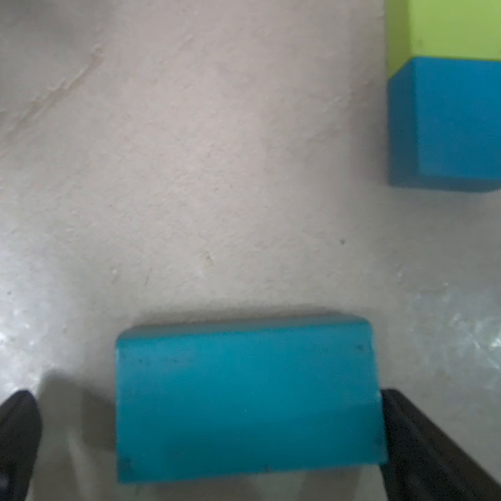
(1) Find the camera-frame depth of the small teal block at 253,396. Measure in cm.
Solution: 8.9 cm
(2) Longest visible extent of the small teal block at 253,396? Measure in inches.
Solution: 2.4 in
